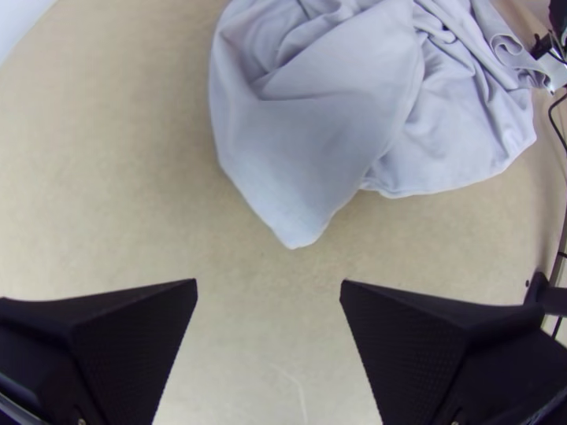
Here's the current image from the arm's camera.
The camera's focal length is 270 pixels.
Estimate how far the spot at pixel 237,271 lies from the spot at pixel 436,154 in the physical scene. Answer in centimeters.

Just about 16.9 centimeters.

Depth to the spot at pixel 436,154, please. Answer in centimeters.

I'd say 18.2 centimeters.

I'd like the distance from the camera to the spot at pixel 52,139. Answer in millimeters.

Looks like 176 millimeters.

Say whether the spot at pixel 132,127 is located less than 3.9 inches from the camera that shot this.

No.

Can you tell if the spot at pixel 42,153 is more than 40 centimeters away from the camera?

No.

